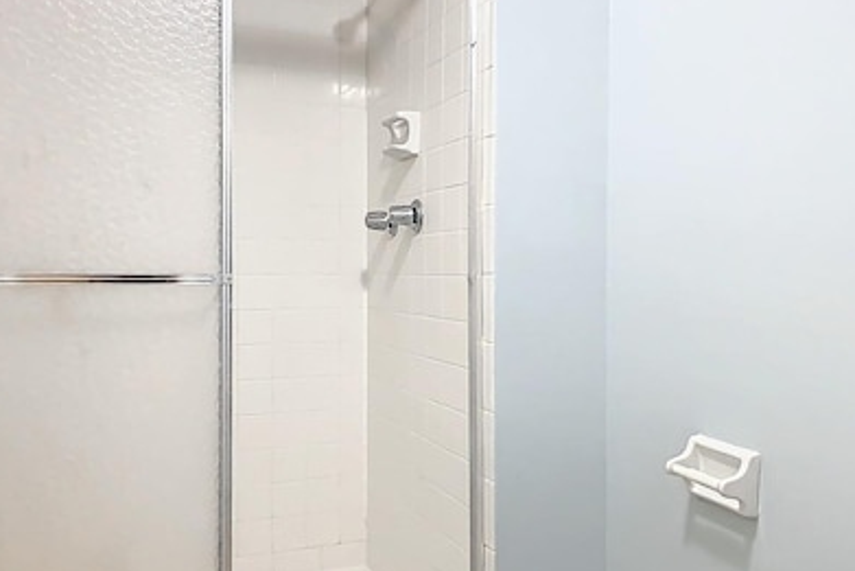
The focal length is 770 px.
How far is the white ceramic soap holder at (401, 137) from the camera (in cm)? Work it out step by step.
Endpoints: (401, 110), (401, 159)
Physical size ~ 14.6 cm
Size in pixels = 159 - 110 = 49 px
Distance from the camera = focal length * physical size / size in pixels = 770 * 14.6 / 49 = 229.4 cm
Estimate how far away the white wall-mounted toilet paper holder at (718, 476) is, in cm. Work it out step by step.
Endpoints: (665, 464), (759, 505)
Physical size ~ 21.5 cm
Size in pixels = sqrt((759 - 665)**2 + (505 - 464)**2) = 103 px
Distance from the camera = focal length * physical size / size in pixels = 770 * 21.5 / 103 = 160.7 cm
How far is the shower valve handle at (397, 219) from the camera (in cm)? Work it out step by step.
Endpoints: (364, 222), (423, 215)
Physical size ~ 18.5 cm
Size in pixels = sqrt((423 - 364)**2 + (222 - 215)**2) = 59 px
Distance from the camera = focal length * physical size / size in pixels = 770 * 18.5 / 59 = 241.4 cm
